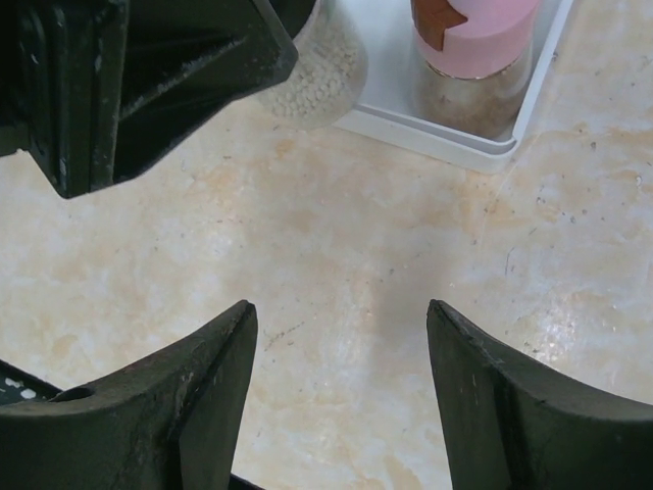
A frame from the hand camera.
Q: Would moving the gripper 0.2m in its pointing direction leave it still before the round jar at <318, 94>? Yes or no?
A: No
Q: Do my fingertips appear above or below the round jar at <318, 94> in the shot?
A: Below
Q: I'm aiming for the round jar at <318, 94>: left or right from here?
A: left
